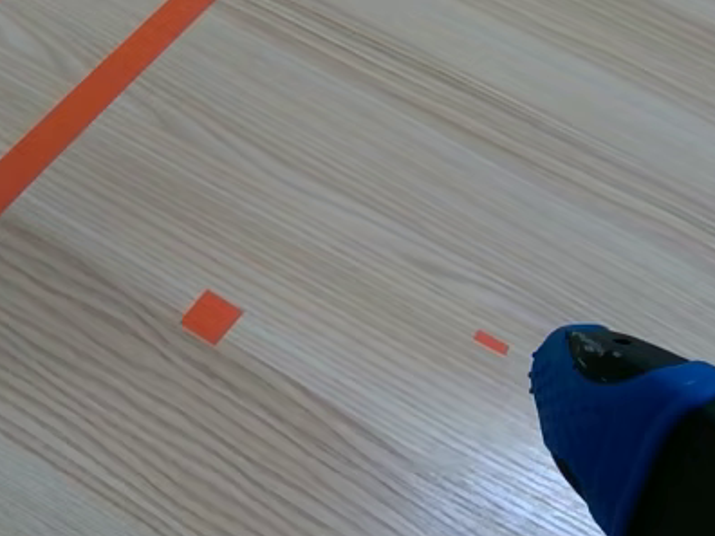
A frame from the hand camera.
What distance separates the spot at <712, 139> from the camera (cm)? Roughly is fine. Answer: Roughly 39 centimetres.
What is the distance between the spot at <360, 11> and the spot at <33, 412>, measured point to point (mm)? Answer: Roughly 270 millimetres.
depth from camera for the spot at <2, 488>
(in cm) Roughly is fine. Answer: 25 centimetres, roughly.
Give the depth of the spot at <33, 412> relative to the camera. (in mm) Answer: Roughly 264 millimetres from the viewpoint.
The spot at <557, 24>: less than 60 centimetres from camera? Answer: yes
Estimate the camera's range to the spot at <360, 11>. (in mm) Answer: That's 399 millimetres.
